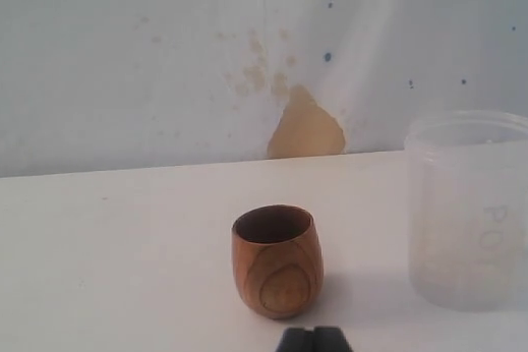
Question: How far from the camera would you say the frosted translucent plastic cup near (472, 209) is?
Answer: 36.0 centimeters

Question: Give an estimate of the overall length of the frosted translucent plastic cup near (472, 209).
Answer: 16.3 centimeters

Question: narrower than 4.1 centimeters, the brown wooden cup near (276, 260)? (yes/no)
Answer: no

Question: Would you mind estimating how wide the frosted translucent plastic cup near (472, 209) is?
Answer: 8.5 centimeters

